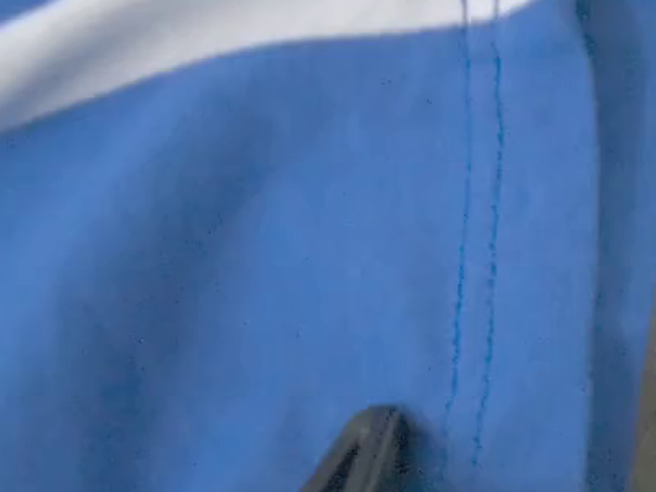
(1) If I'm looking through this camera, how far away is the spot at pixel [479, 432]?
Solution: 4.3 in
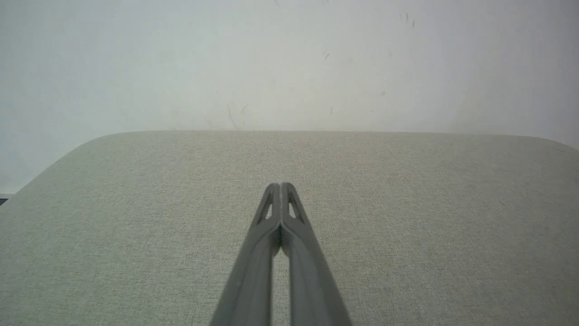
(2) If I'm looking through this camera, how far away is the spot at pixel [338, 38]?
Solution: 19.2 in
